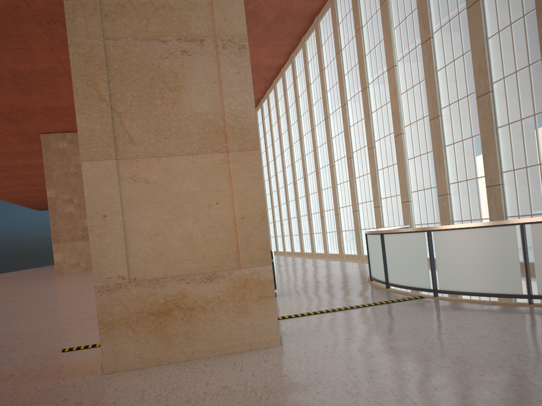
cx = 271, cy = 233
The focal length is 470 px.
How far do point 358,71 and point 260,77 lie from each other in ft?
62.8

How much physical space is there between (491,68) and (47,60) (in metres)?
32.6

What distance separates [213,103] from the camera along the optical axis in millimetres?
8250

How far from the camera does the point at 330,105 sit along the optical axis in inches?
1316

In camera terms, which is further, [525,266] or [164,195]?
[525,266]

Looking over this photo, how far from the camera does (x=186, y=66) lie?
816 cm

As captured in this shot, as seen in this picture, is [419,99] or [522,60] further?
[419,99]

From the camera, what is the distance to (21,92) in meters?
42.7

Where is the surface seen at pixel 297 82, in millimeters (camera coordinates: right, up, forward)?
(2243, 12936, 40093)

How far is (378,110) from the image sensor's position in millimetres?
26544

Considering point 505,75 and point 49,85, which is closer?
point 505,75

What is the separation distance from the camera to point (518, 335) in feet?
24.1

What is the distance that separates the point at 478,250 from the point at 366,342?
4114 millimetres

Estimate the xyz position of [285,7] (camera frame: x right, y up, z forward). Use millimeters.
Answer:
(956, 15453, 31911)

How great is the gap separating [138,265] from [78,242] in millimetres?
54813

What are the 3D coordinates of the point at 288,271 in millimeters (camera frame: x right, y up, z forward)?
(881, -1966, 23998)

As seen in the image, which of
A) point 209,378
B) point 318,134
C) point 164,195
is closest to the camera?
point 209,378

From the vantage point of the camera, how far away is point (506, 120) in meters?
17.1

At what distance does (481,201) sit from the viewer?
18812 mm

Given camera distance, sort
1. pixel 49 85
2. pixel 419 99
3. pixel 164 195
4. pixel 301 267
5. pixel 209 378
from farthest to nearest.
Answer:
pixel 49 85, pixel 301 267, pixel 419 99, pixel 164 195, pixel 209 378

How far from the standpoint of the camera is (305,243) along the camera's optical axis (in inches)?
1688

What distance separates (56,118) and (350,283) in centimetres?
4667

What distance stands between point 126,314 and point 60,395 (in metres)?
1.56
